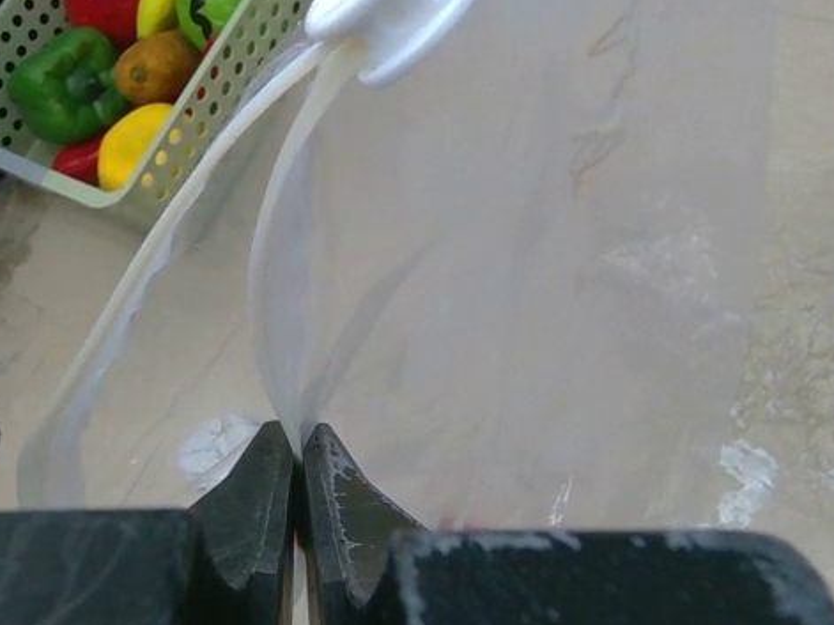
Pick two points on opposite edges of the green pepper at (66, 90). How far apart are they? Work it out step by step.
Physical size ≈ 7.0 cm
Opposite edges: (23, 116), (114, 64)
Size in the image = √((114 − 23)² + (116 − 64)²) = 105 px
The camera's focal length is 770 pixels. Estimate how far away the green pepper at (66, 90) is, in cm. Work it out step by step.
Distance = focal length × physical size ÷ size in the image = 770 × 7.0 ÷ 105 = 51.3 cm
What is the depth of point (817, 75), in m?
0.38
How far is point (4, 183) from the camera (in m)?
0.59
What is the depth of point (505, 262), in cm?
40.2
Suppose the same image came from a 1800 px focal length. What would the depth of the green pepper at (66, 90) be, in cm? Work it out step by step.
Distance = focal length × physical size ÷ size in the image = 1800 × 7.0 ÷ 105 = 120.0 cm
